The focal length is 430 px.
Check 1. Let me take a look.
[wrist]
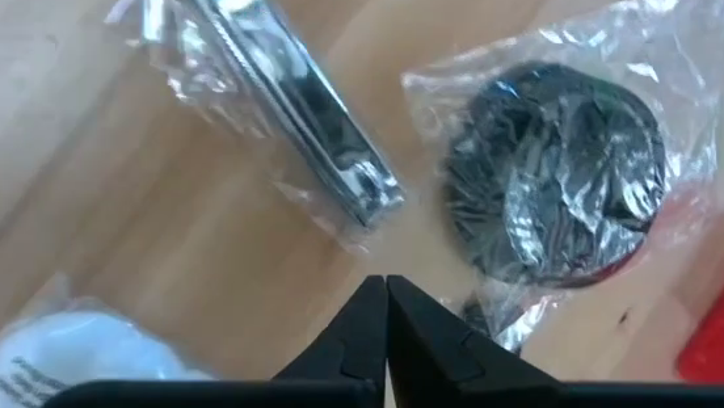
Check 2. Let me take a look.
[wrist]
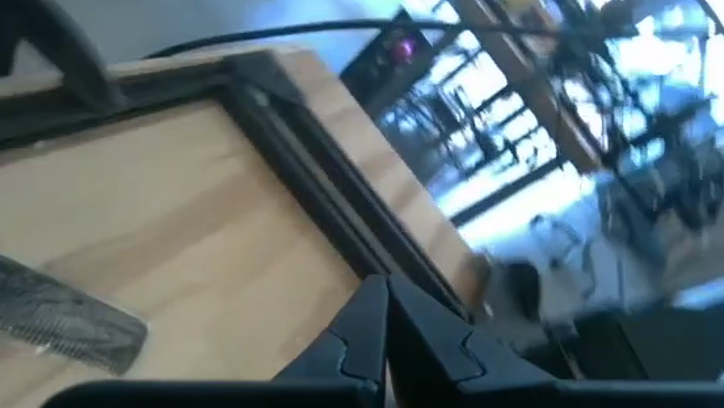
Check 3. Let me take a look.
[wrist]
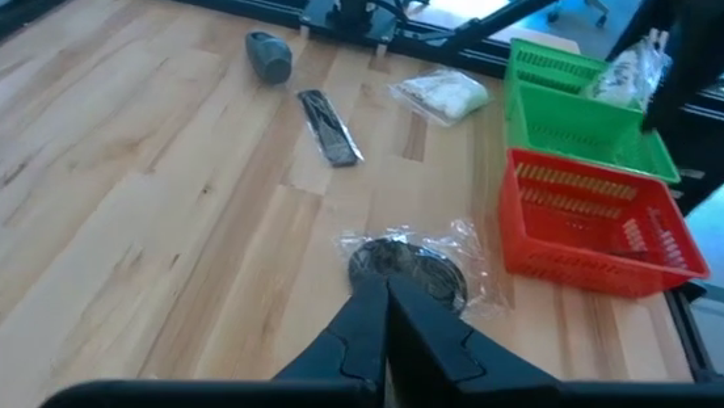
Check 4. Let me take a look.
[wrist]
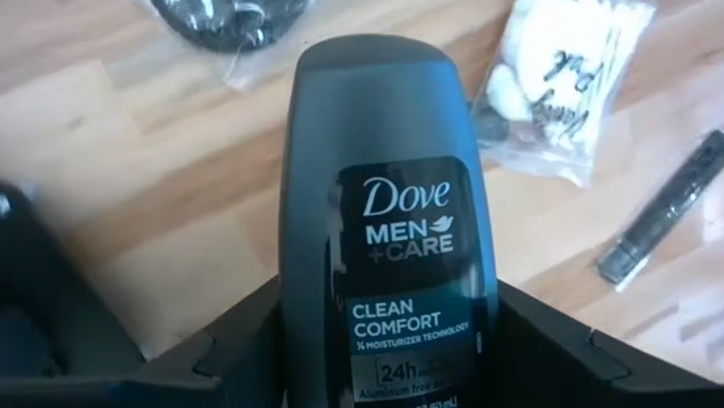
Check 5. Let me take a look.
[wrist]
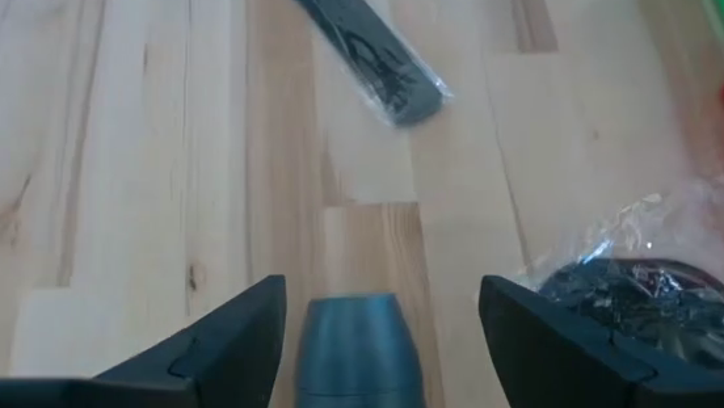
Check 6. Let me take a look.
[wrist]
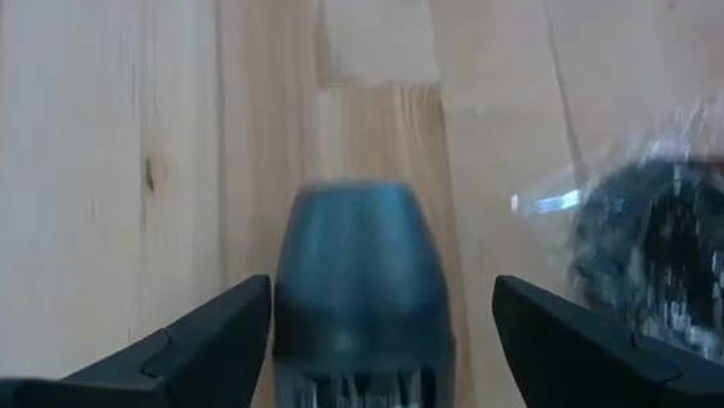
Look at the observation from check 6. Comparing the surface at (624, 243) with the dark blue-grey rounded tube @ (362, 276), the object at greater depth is the surface at (624, 243).
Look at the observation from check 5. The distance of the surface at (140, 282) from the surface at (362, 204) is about 103 mm.
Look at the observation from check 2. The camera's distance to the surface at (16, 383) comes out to 177 mm.
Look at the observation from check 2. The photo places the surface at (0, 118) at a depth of 221 mm.
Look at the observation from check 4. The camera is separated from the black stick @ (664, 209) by 307 mm.
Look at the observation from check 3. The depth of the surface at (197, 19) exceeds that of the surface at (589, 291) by 207 mm.
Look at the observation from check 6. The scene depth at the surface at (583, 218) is 144 mm.
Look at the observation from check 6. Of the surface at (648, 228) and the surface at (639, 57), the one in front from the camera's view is the surface at (648, 228).
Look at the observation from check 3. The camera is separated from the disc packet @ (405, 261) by 350 mm.
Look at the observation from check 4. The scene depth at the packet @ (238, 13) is 192 mm.
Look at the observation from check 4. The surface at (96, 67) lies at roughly 188 mm from the camera.
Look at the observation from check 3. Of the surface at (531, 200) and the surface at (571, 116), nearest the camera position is the surface at (531, 200).
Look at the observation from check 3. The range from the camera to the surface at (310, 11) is 584 mm.
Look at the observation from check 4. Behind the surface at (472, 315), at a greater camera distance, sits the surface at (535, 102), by 154 mm.
